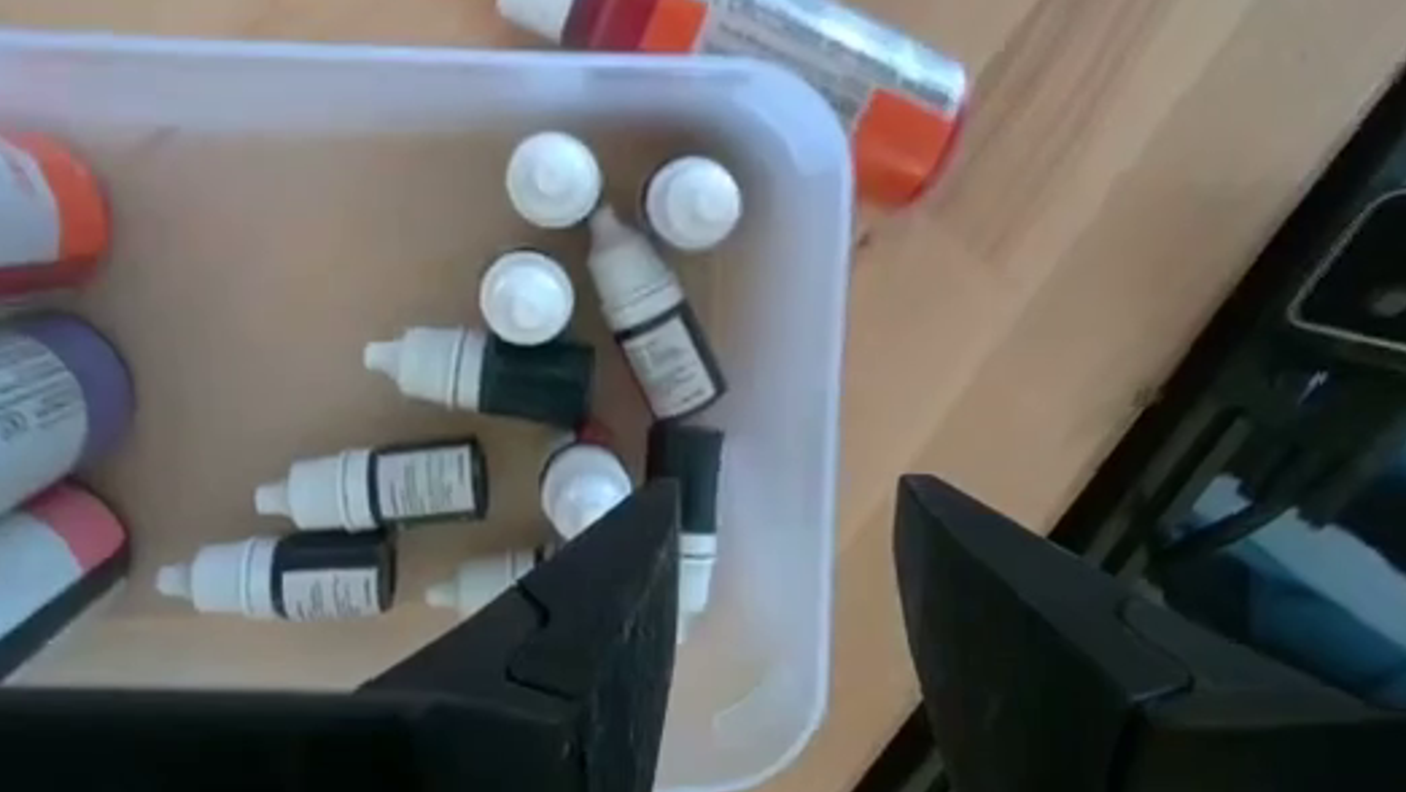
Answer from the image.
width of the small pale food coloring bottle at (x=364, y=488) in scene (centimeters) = 1.7
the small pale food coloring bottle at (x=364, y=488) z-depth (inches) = 7.2
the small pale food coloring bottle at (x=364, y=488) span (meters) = 0.051
